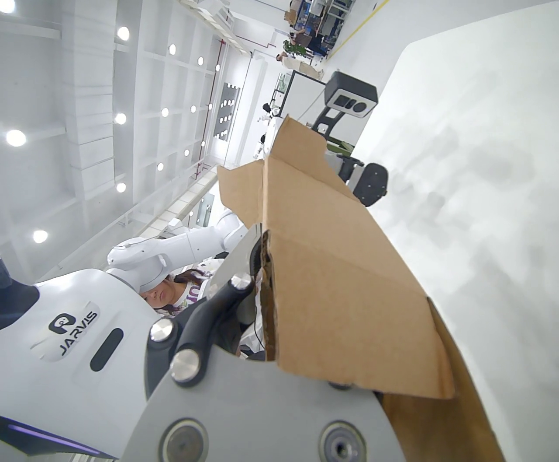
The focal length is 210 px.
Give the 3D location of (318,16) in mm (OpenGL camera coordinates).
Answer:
(782, 3763, -3618)

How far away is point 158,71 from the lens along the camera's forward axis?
4326 mm

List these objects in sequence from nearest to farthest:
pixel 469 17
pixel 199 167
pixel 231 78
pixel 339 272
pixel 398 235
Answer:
pixel 339 272
pixel 398 235
pixel 469 17
pixel 231 78
pixel 199 167

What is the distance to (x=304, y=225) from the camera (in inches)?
3.45

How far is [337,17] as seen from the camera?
340.3 cm

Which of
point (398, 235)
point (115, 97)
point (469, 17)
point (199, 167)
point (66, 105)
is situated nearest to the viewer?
point (398, 235)

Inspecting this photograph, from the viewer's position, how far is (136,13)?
11.238ft

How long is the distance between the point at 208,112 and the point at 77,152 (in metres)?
3.718

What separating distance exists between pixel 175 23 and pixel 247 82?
2031 mm

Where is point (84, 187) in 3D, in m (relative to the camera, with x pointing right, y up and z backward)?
(-3.818, 0.653, -3.930)

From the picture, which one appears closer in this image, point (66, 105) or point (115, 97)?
point (66, 105)

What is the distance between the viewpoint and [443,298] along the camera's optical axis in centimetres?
22.7

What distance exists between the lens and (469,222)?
22.3 centimetres

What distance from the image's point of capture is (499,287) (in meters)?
0.175

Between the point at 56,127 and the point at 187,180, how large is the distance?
11.314 ft

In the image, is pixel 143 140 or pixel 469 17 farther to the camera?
pixel 143 140

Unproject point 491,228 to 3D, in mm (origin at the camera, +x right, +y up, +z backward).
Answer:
(220, -8, -197)

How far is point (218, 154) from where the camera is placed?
652.6 centimetres

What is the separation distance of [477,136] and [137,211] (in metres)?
6.393

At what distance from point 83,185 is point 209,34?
4.821m

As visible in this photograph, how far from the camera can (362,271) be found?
8.1 cm

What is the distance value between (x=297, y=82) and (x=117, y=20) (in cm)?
442.9

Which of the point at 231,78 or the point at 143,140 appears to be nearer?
the point at 143,140
